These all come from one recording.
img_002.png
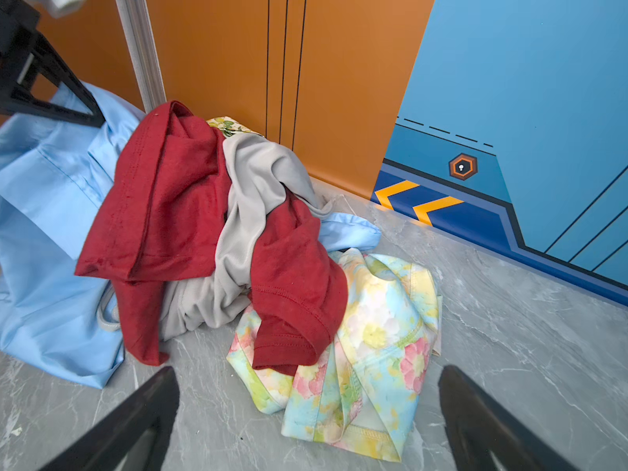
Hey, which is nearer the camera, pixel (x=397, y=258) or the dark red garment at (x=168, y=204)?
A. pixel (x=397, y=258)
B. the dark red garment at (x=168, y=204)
B. the dark red garment at (x=168, y=204)
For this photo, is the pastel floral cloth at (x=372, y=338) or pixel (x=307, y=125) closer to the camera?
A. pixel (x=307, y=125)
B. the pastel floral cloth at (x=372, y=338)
B. the pastel floral cloth at (x=372, y=338)
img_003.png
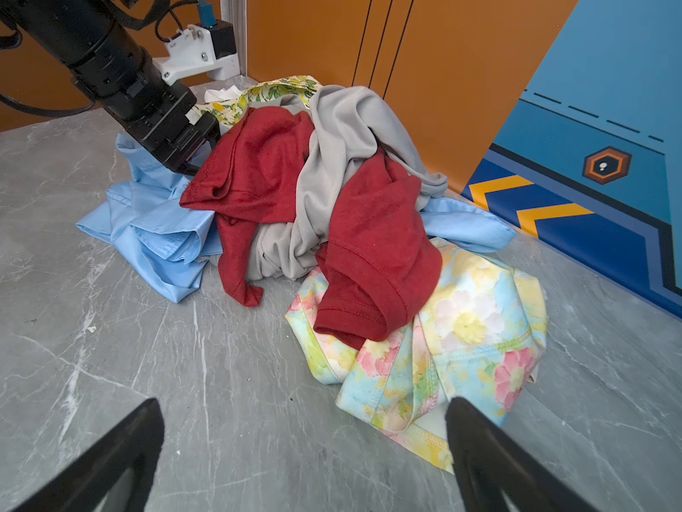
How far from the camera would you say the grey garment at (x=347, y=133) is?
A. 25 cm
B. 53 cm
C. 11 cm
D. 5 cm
A. 25 cm
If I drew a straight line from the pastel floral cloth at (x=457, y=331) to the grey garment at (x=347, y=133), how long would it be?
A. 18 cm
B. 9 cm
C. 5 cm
A. 18 cm
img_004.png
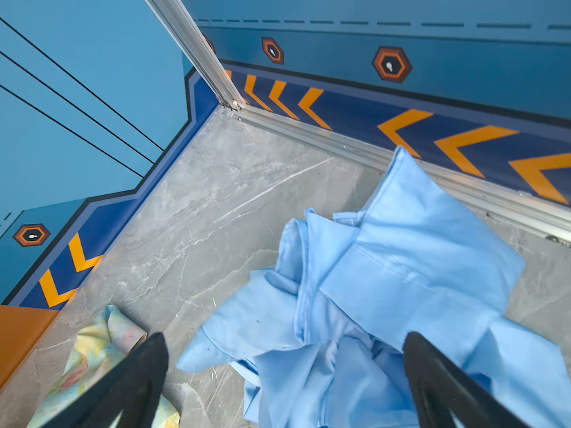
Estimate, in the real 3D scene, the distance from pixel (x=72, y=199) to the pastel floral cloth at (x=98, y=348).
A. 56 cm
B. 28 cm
B. 28 cm
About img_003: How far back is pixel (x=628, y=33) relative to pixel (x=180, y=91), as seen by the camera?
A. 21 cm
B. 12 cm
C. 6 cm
B. 12 cm
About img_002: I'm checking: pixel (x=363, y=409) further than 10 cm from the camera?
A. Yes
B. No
A. Yes
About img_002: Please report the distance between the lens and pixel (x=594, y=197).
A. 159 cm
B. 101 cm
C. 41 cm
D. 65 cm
C. 41 cm
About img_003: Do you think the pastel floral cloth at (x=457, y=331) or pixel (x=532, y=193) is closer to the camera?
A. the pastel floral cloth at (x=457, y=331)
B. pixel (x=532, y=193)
A. the pastel floral cloth at (x=457, y=331)
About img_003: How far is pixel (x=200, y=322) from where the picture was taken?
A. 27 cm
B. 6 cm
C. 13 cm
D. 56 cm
A. 27 cm
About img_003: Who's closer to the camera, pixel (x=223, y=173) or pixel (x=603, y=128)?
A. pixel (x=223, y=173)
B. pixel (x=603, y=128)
A. pixel (x=223, y=173)
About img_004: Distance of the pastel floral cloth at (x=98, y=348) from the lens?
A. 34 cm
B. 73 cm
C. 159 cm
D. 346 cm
A. 34 cm
